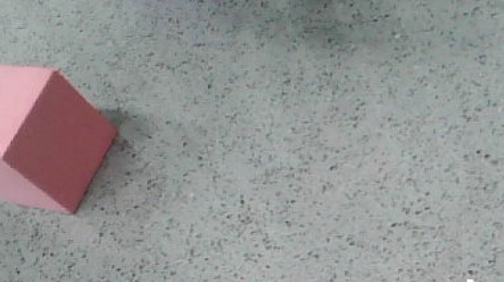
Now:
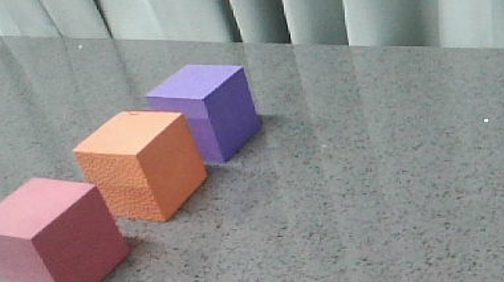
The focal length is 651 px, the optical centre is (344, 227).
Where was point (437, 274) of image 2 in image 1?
[478, 133]
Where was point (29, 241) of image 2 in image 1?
[2, 160]
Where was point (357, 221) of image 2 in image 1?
[372, 64]
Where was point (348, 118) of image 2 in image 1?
out of view
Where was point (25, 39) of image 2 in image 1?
out of view
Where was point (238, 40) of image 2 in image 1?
out of view
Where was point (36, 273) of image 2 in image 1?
[21, 185]
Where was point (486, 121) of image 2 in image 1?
out of view
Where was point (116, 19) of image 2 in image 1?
out of view
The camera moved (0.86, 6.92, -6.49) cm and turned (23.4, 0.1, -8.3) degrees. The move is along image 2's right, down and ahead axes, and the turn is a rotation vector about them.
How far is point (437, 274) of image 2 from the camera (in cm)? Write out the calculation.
In image 1: (478, 133)
Lens distortion: small
Corrected for the turn = (478, 133) rotated by (-23.4, -0.1, 8.3) degrees = (474, 424)
Disparity in y = 424 − 274 = 150 px
Pixels from centre = 424 − 227 = 197 px
Depth = (focal length × move down − pixels from centre × move ahead) ÷ disparity = (651 × 6.92 − 197 × (-6.49)) ÷ 150 = (4504.92 − (-1278.53)) ÷ 150 = 5783.45 ÷ 150 = 38.6 cm
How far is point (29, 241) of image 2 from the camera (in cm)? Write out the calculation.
In image 1: (2, 160)
Lens distortion: small
Corrected for the turn = (2, 160) rotated by (-23.4, -0.1, 8.3) degrees = (-15, 380)
Disparity in y = 380 − 241 = 139 px
Pixels from centre = 380 − 227 = 153 px
Depth = (focal length × move down − pixels from centre × move ahead) ÷ disparity = (651 × 6.92 − 153 × (-6.49)) ÷ 139 = (4504.92 − (-992.97)) ÷ 139 = 5497.89 ÷ 139 = 39.6 cm
